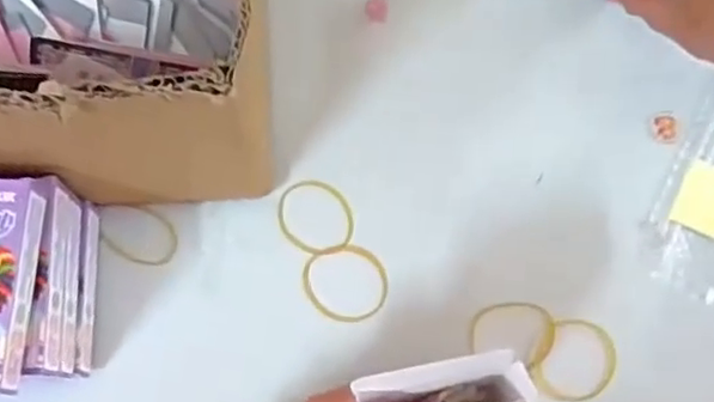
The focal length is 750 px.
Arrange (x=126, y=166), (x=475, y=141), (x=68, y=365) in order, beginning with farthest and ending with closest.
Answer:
(x=475, y=141), (x=126, y=166), (x=68, y=365)

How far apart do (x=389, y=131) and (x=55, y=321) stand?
0.699 ft

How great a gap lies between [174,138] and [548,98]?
0.217m

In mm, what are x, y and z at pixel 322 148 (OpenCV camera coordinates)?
(-20, -30, 433)

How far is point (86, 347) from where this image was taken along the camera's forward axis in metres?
0.376

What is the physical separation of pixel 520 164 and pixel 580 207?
41mm

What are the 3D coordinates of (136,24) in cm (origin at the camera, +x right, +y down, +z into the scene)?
(-10.9, -8.7, 36.7)

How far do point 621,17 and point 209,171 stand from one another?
0.839 ft

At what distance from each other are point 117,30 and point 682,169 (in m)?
0.314

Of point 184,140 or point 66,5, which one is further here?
point 184,140

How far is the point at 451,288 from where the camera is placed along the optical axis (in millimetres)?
423

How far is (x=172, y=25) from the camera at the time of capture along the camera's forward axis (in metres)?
0.371

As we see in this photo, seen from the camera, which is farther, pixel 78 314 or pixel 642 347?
pixel 642 347

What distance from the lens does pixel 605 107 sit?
1.457 ft

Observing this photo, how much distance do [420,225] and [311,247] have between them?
0.066m

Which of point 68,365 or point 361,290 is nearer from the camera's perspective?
point 68,365

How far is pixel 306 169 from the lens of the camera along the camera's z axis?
0.428 meters

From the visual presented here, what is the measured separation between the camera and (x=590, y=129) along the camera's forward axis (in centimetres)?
44.2

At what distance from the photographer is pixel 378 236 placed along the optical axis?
1.404 ft

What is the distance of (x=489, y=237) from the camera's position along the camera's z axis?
432 mm

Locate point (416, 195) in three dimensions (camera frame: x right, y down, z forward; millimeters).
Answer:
(34, -3, 437)

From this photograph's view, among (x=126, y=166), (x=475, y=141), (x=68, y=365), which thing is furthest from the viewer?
(x=475, y=141)

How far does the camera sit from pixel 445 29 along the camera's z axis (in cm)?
45.6
